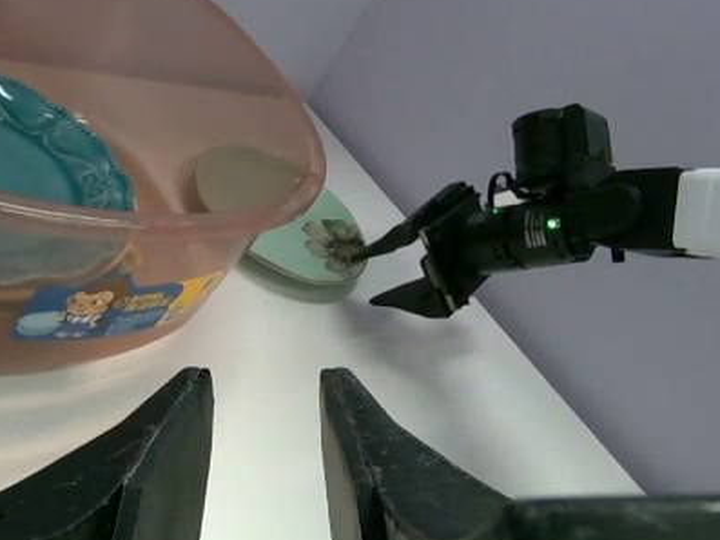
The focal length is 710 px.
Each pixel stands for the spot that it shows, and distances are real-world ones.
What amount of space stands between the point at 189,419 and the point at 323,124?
35.35 inches

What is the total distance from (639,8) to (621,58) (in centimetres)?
5.0

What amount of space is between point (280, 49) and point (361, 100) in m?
0.131

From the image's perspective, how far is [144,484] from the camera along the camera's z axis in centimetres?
8.6

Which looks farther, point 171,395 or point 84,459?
point 171,395

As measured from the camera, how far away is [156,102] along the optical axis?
649mm

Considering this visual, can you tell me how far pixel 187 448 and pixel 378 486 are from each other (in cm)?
5.0

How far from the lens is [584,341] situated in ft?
2.654

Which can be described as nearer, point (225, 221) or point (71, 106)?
point (225, 221)

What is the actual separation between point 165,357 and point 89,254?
170 millimetres

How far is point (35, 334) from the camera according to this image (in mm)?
388

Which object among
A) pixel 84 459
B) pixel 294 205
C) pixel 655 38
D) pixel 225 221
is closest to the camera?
pixel 84 459

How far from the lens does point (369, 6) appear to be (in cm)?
94.4

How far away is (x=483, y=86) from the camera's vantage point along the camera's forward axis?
0.860 metres

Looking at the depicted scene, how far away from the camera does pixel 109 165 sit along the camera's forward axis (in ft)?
1.577

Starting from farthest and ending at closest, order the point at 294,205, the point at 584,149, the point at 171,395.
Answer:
the point at 584,149, the point at 294,205, the point at 171,395

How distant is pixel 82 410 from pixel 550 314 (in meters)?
0.561

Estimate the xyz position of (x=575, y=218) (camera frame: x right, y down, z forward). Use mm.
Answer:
(156, -37, 537)

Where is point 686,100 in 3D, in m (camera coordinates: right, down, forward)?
(0.318, -0.165, 0.734)

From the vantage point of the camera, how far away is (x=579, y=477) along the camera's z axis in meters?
0.718

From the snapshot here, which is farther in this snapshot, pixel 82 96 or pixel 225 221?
pixel 82 96

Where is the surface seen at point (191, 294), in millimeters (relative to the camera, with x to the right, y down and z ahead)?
(-111, 16, 459)

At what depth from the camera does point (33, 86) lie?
0.624 metres
